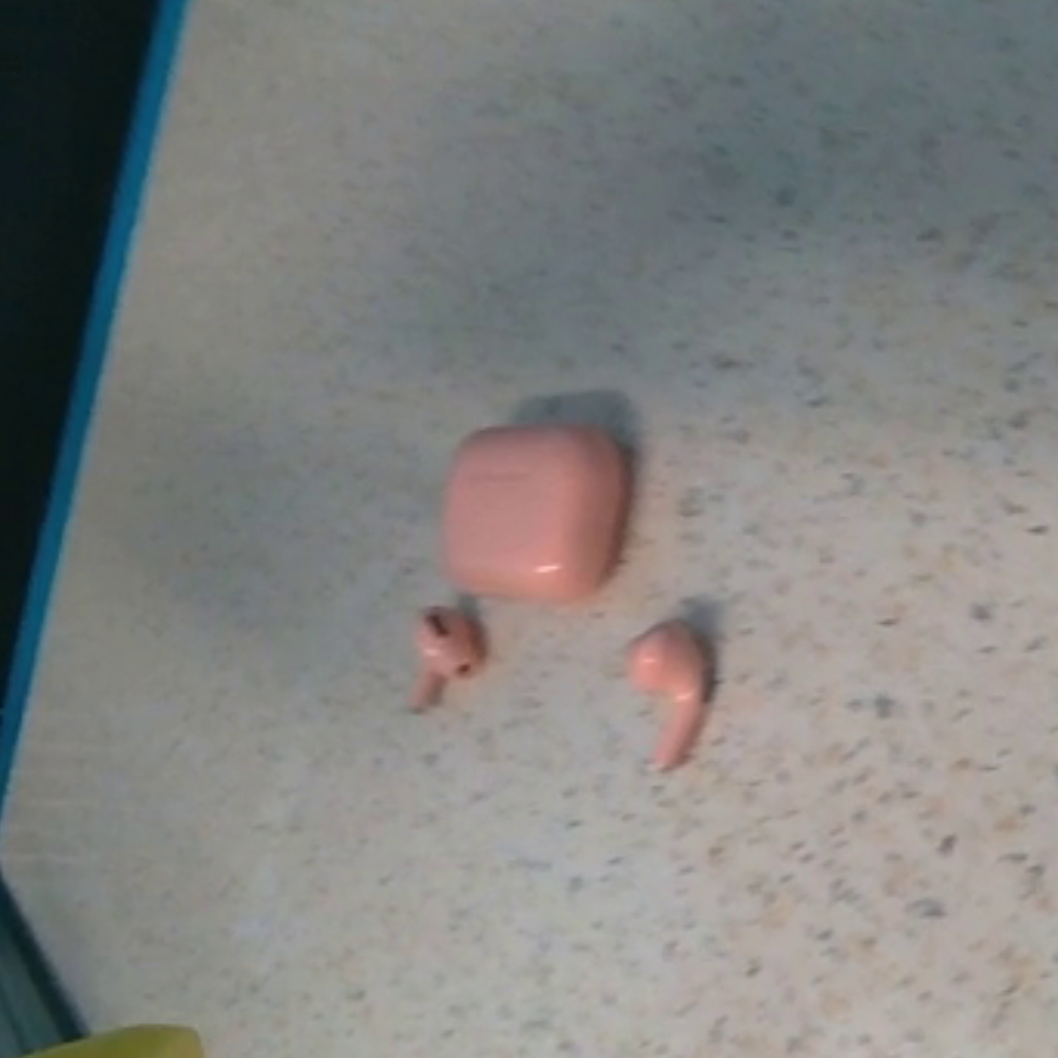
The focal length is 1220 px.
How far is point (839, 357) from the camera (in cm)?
25.1
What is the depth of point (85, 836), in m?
0.546
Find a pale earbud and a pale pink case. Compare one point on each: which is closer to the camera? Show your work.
Pale earbud: at (663, 660), depth: about 26.1 cm
Pale pink case: at (539, 496), depth: about 29.0 cm
Depths: 26.1 < 29.0
Closer to the camera: pale earbud
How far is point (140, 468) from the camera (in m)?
0.555
